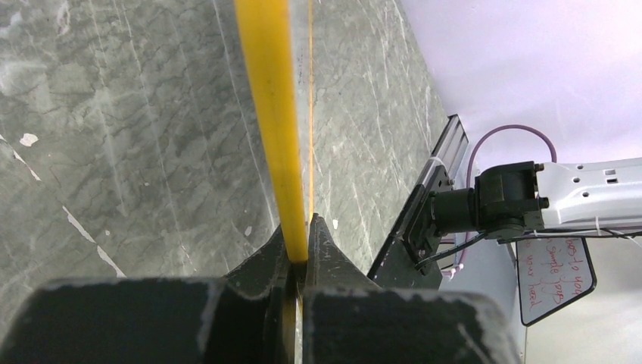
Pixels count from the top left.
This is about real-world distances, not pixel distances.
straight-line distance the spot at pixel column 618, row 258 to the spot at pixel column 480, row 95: 25.4 inches.
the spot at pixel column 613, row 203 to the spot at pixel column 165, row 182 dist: 17.1 inches.
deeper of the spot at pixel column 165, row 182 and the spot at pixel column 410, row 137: The spot at pixel column 410, row 137.
